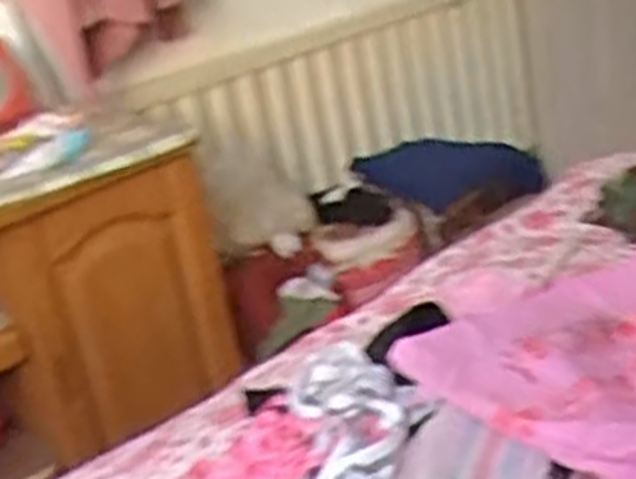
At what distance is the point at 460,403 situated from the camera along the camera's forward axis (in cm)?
96.4

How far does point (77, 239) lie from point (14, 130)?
269 mm

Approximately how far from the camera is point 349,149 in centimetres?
245.5

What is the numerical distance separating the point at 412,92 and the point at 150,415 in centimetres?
112.3

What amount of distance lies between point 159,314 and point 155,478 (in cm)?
60.8

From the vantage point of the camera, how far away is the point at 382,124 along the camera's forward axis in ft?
8.263

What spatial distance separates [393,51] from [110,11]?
68.9cm

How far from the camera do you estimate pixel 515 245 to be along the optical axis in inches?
57.37

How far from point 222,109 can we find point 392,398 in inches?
50.21

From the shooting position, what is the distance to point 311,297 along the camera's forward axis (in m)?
2.065

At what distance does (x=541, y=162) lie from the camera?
2.805 m

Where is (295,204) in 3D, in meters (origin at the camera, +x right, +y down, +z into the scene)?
(-0.043, -0.069, 2.101)

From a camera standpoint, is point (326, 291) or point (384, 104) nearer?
point (326, 291)

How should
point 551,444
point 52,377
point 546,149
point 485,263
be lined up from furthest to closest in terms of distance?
point 546,149
point 52,377
point 485,263
point 551,444

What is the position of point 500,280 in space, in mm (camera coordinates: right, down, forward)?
(235, 53, 1357)

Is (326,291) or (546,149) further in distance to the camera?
(546,149)

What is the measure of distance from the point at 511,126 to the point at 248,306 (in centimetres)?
95.5

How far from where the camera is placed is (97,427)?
165.0 cm

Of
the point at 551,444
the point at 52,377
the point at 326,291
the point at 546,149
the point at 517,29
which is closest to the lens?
the point at 551,444

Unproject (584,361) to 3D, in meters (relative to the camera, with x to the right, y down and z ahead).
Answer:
(0.267, 0.123, 1.048)

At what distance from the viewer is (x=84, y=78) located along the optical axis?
1.984 metres

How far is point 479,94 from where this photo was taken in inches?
101.91

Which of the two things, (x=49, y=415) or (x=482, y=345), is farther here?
(x=49, y=415)
